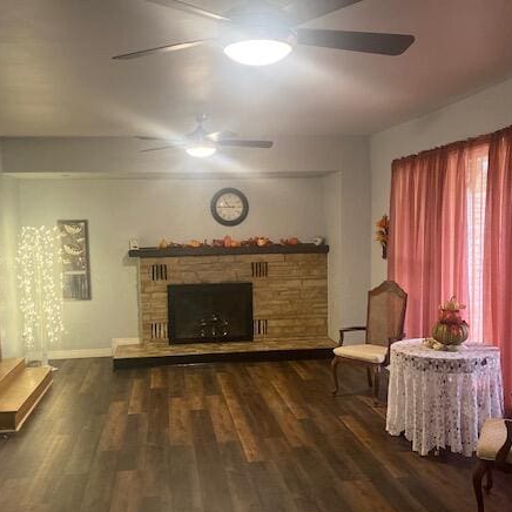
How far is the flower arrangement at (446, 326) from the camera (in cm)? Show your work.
Endpoints: (451, 296), (451, 349)
Actual size ≈ 36.4 cm
Size in the image = 349 − 296 = 53 px
Focal length ≈ 570 px
Distance from the camera = focal length × actual size / size in the image = 570 × 36.4 / 53 = 391.5 cm
